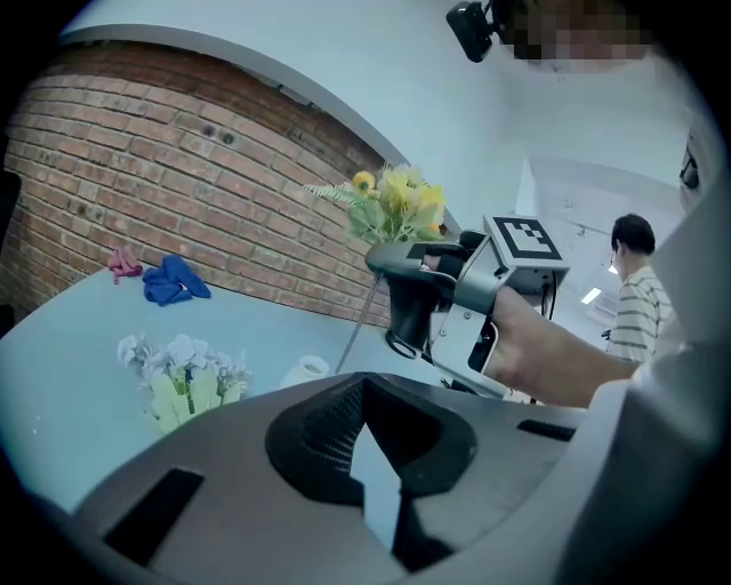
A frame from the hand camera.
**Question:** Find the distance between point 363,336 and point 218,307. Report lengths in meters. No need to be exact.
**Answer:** 0.52 meters

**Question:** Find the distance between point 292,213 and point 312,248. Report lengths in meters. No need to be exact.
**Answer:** 0.14 meters

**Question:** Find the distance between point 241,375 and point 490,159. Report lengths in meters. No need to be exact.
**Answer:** 1.46 meters

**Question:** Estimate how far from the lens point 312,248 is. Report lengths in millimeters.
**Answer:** 596 millimeters

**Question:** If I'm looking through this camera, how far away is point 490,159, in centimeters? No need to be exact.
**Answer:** 77 centimeters

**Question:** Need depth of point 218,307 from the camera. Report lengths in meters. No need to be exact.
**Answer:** 0.38 meters

